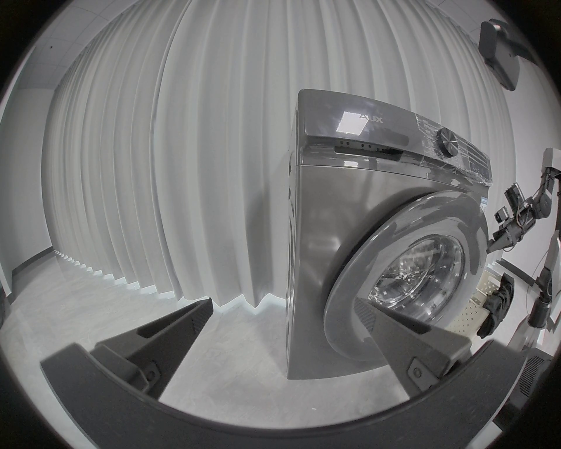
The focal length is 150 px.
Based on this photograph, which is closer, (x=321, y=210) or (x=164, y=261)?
(x=321, y=210)

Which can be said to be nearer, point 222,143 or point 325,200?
point 325,200

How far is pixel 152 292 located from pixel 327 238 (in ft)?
3.95

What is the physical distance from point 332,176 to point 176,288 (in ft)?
3.24

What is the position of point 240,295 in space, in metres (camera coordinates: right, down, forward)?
(-0.240, 0.429, 0.852)

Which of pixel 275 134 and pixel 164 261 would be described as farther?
pixel 164 261

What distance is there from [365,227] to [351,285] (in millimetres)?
102

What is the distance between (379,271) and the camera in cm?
23.9

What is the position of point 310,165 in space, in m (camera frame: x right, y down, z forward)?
(0.044, -0.086, 0.211)

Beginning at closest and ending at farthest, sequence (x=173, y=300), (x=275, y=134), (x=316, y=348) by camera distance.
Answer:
(x=316, y=348) < (x=275, y=134) < (x=173, y=300)

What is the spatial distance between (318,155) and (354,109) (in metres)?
0.10

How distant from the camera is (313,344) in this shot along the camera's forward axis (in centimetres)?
32.4

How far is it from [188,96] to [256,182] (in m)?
0.53

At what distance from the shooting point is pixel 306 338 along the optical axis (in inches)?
12.45

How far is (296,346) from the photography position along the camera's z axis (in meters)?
0.33

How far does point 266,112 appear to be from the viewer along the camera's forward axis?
0.60 m

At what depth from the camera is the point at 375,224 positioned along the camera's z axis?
0.763 feet

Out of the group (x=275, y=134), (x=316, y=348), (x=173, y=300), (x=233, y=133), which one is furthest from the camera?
(x=173, y=300)

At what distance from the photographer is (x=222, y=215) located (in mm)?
665

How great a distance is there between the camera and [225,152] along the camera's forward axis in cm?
59.6

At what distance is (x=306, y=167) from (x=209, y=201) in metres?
0.54

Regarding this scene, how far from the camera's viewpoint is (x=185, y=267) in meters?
0.74

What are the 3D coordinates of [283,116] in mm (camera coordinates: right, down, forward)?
(14, -462, 572)
